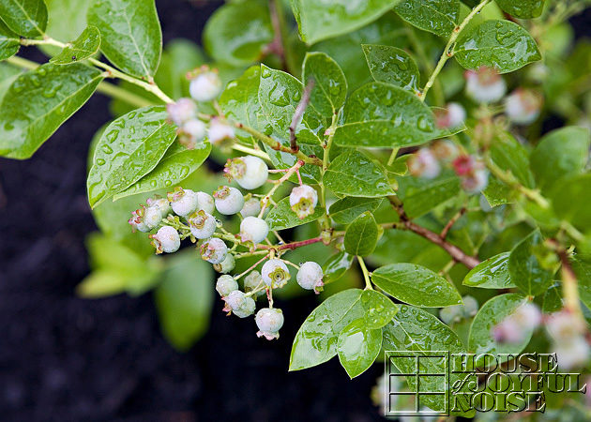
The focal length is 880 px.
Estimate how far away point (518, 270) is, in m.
0.217
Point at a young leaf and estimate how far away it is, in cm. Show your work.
Position in the image: (128, 151)
Edges: (89, 202), (164, 108)
Size in the image = sqrt((164 - 89)^2 + (202 - 108)^2) = 120 px
True size ≈ 3.4 cm
Distance = focal length * true size / size in the image = 880 * 3.4 / 120 = 24.9 cm
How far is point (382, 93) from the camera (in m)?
0.218
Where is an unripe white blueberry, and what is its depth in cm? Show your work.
Position in the image: (248, 172)
Edges: (225, 166), (267, 176)
Size in the image = sqrt((267 - 225)^2 + (176 - 166)^2) = 43 px
True size ≈ 1.1 cm
Distance = focal length * true size / size in the image = 880 * 1.1 / 43 = 22.5 cm
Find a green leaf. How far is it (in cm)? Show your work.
Position in the image: (386, 118)
Edges: (344, 118), (434, 119)
Size in the image = sqrt((434 - 344)^2 + (119 - 118)^2) = 90 px
True size ≈ 2.2 cm
Distance = focal length * true size / size in the image = 880 * 2.2 / 90 = 21.5 cm
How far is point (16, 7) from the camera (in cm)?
26.4
